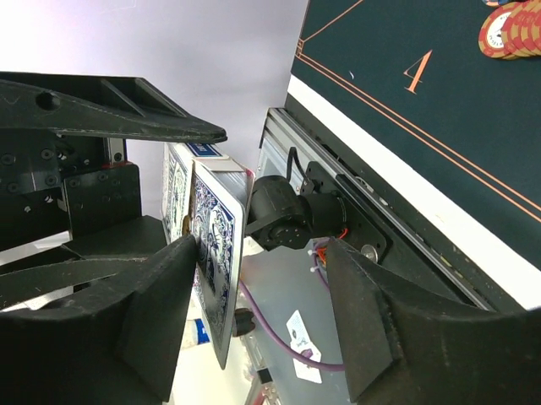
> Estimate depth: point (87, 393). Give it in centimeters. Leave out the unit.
6.5
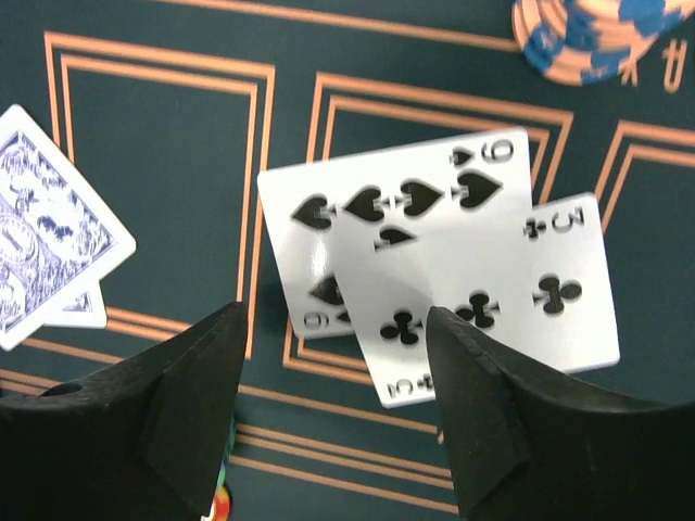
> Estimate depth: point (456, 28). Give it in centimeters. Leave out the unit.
12.3
